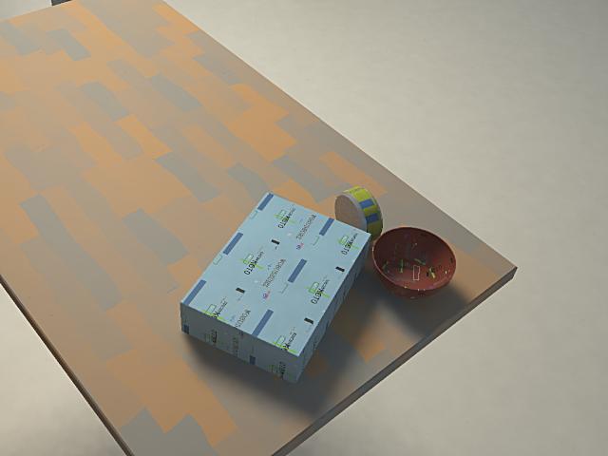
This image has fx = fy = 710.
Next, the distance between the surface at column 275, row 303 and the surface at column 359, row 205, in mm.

204 millimetres

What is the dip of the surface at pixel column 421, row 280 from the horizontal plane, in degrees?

0 degrees

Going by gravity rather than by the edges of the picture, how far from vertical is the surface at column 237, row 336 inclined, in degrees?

0 degrees

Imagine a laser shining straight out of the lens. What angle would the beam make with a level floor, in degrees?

46 degrees

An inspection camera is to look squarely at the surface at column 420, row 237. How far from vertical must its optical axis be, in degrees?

76 degrees

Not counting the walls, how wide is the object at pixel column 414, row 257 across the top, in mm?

115 millimetres

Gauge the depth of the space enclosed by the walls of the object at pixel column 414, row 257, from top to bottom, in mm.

45 millimetres

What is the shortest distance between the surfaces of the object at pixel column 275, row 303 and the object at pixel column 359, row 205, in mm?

6 millimetres

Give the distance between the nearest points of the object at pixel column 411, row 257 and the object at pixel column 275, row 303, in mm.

9 millimetres

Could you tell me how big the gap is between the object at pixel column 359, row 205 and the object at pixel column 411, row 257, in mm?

11 millimetres

